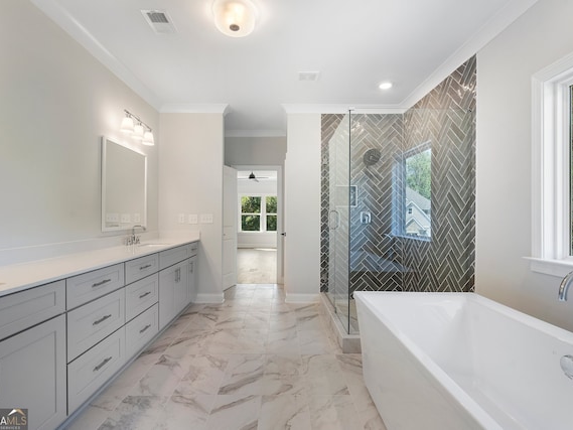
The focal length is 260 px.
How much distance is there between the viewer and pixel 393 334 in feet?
4.19

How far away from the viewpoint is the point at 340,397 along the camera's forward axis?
1.73m

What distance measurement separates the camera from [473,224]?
7.38ft

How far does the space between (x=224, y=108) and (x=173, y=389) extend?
10.2 feet

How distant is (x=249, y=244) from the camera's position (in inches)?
379

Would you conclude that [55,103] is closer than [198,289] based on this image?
Yes

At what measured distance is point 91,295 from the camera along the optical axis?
1585mm

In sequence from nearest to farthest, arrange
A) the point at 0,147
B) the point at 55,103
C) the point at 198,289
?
the point at 0,147
the point at 55,103
the point at 198,289

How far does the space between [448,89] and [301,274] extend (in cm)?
270

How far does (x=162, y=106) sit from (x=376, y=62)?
270 cm

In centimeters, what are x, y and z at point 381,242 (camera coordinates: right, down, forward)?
(117, 34, 325)

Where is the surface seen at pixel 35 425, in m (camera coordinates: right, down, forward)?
(-1.16, 0.97, 1.22)

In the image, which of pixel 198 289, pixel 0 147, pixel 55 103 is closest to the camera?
pixel 0 147

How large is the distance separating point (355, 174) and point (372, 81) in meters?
1.04

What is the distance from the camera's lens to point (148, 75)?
110 inches

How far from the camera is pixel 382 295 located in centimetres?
185

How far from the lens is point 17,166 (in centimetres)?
163

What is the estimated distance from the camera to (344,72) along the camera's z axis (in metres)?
2.73

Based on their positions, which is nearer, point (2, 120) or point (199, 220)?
point (2, 120)

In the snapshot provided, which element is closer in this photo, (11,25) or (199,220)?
(11,25)

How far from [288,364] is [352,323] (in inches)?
27.3

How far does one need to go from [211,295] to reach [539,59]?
3806mm

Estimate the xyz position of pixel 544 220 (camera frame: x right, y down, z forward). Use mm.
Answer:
(1590, 31, 1628)
